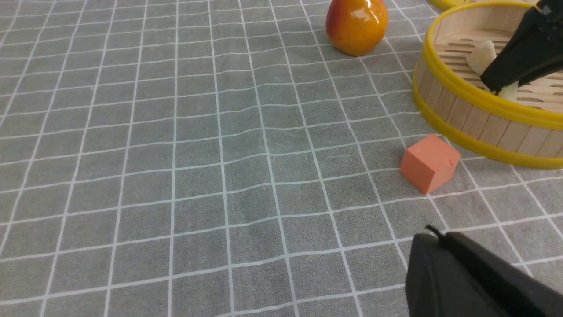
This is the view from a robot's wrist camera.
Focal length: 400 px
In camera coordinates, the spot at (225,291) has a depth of 317mm.
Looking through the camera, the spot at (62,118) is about 460mm away.
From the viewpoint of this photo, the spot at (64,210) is 372mm away.
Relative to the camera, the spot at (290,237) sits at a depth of 348mm.
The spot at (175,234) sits 354mm from the camera.
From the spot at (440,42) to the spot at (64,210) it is 468mm.
